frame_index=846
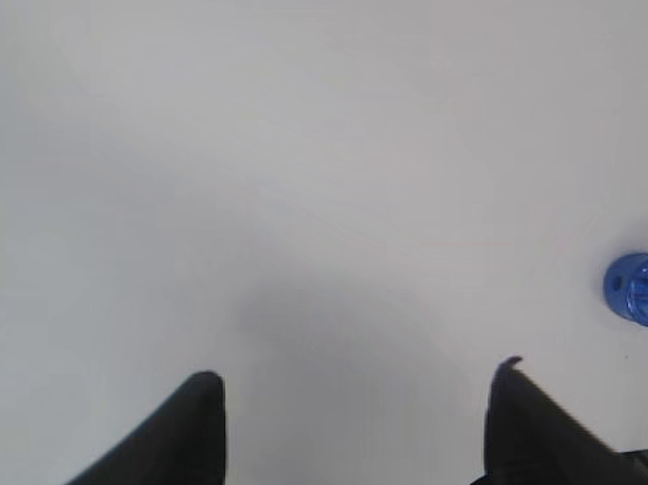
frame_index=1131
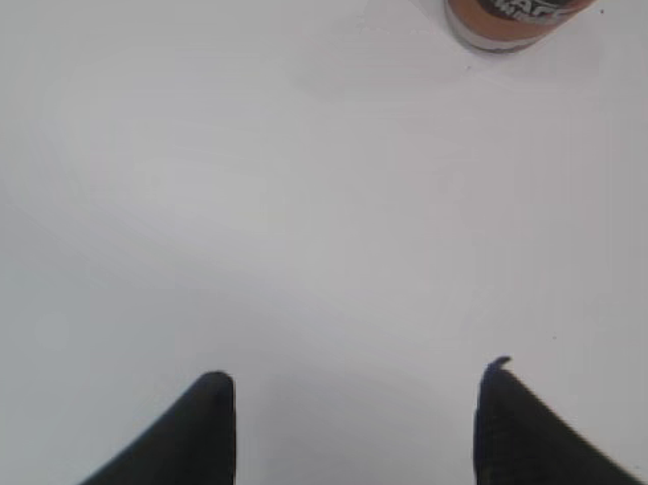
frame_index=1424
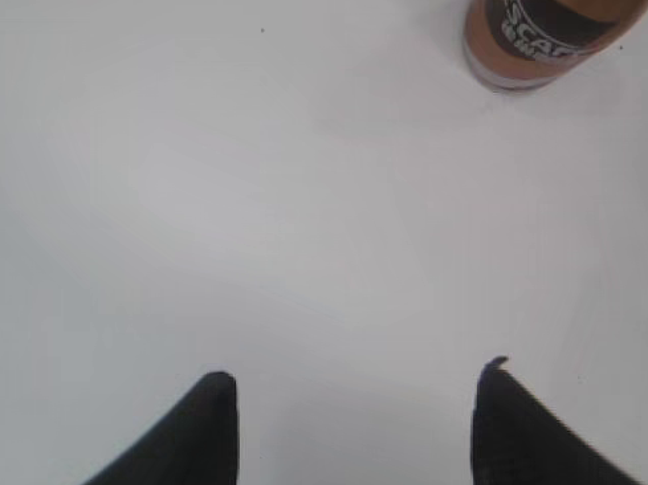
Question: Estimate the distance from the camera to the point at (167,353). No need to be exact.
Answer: 30 cm

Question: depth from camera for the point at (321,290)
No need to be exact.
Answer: 31 cm

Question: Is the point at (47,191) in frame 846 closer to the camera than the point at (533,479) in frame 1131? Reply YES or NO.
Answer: NO

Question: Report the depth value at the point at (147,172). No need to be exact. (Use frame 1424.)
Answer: 30 cm

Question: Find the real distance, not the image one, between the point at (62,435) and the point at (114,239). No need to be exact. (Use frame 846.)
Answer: 9 cm

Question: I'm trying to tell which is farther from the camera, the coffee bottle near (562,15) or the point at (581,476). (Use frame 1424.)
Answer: the coffee bottle near (562,15)

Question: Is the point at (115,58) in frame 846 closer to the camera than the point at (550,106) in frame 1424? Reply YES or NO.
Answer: YES

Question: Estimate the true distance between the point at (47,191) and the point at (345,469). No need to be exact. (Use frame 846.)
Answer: 19 cm

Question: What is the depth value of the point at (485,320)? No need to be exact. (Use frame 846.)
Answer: 32 cm

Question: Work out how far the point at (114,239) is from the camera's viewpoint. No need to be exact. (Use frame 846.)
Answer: 29 cm

